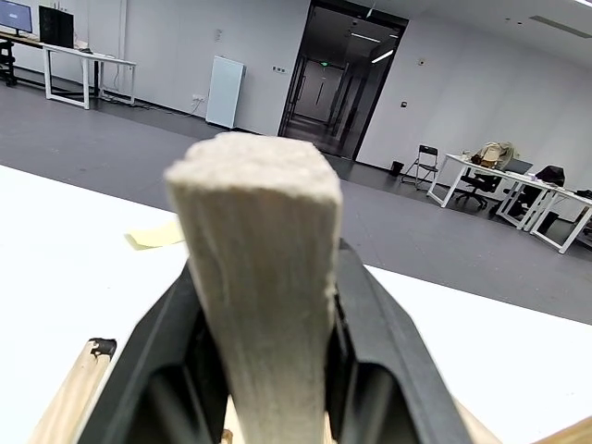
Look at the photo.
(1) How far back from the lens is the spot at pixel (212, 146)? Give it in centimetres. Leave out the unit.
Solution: 6
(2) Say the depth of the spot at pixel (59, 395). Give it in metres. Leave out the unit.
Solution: 0.21
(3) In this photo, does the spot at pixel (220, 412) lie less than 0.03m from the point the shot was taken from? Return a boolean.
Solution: False
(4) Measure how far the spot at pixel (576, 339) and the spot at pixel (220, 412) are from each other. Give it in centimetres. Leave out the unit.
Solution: 67
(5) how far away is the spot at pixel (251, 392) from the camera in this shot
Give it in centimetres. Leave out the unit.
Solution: 7
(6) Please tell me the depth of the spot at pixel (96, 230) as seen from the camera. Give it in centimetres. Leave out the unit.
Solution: 39
